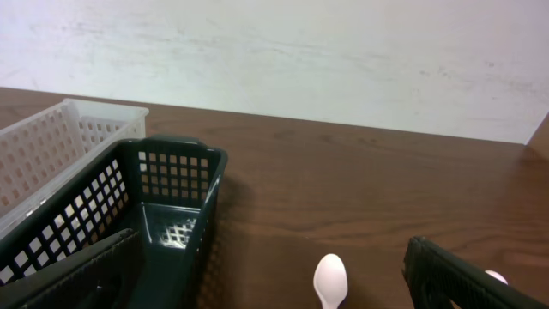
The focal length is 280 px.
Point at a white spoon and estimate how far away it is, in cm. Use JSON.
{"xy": [330, 275], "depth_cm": 28.3}
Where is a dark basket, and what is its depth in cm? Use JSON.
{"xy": [143, 190], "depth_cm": 34.7}
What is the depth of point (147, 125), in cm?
53.6
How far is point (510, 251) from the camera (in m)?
0.334
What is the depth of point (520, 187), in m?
0.461
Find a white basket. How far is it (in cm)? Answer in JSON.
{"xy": [52, 142], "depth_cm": 34.9}
